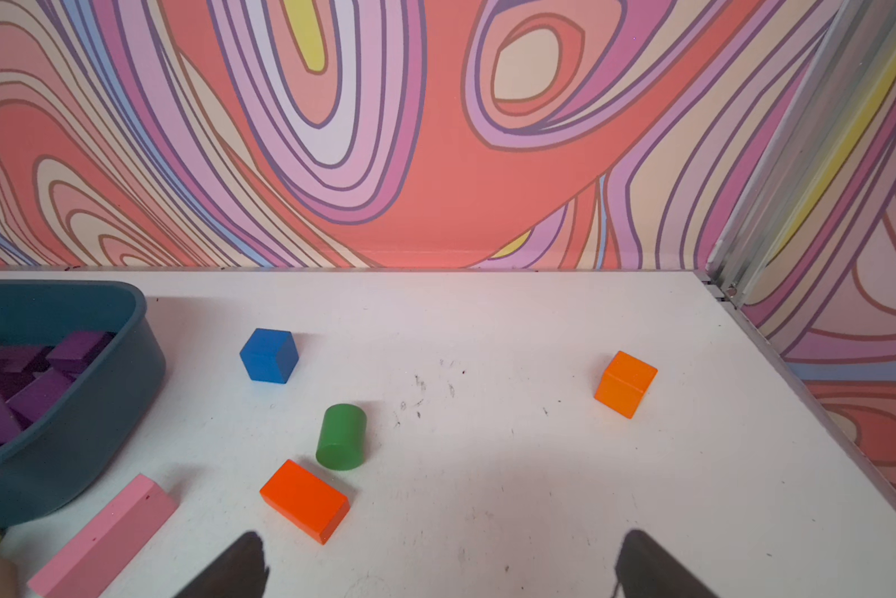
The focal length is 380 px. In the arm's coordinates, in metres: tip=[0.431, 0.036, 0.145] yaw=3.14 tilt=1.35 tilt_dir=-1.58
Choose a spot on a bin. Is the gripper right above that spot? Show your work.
Bin: at (81, 433)
Going straight down, the gripper lands: below the image
Offset right in the image ≈ -0.222 m
Offset up in the image ≈ 0.103 m
Image right, in the arm's axes = (cos(yaw), sin(yaw)) = (cos(3.14), sin(3.14)) = (-1.000, 0.002)
Image up, in the arm's axes = (-sin(yaw), cos(yaw)) = (-0.002, -1.000)
Move = offset right × image right + offset up × image up = -0.222 × (-1.000, 0.002) + 0.103 × (-0.002, -1.000) = (0.222, -0.103) m
Goal = tip + move = (0.431, 0.036) + (0.222, -0.103) = (0.653, -0.067) m
Distance to move = √(0.222² + (-0.103)²) = 0.245 m
Lined up (within 0.02 m)? 0.245 ≥ 0.02, so no
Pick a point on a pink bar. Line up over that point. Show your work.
Pink bar: at (102, 542)
Going straight down, the gripper lands: below the image
Offset right in the image ≈ -0.179 m
Offset up in the image ≈ 0.048 m
Image right, in the arm's axes = (cos(yaw), sin(yaw)) = (cos(3.14), sin(3.14)) = (-1.000, 0.002)
Image up, in the arm's axes = (-sin(yaw), cos(yaw)) = (-0.002, -1.000)
Move = offset right × image right + offset up × image up = -0.179 × (-1.000, 0.002) + 0.048 × (-0.002, -1.000) = (0.179, -0.048) m
Goal = tip + move = (0.431, 0.036) + (0.179, -0.048) = (0.610, -0.012) m
Distance to move = √(0.179² + (-0.048)²) = 0.185 m
Lined up already (within 0.02 m)? 0.185 ≥ 0.02, so no
